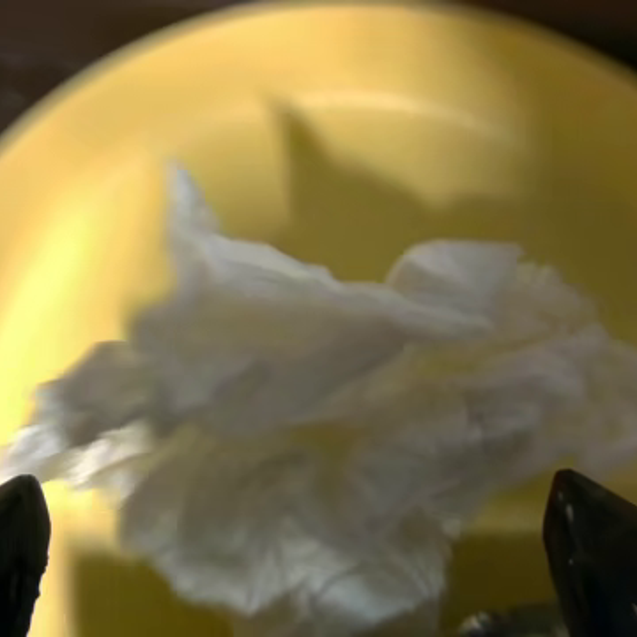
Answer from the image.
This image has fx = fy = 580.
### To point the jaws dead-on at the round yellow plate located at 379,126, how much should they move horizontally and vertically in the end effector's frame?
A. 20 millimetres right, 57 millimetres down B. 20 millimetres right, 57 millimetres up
B.

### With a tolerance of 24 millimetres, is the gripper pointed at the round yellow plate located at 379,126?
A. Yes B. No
B.

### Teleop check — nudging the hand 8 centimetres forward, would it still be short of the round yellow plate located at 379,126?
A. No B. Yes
A.

